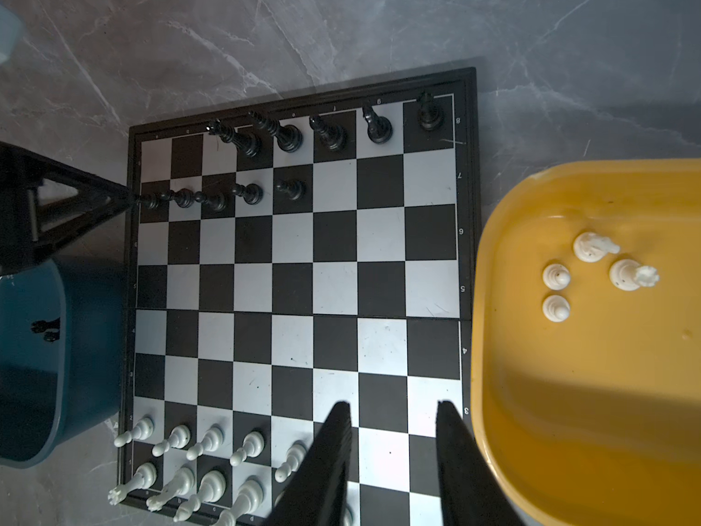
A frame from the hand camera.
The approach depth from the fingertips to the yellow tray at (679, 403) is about 60 millimeters.
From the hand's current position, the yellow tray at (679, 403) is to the right.
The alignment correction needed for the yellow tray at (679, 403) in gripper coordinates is 172 millimeters to the right and 77 millimeters down.
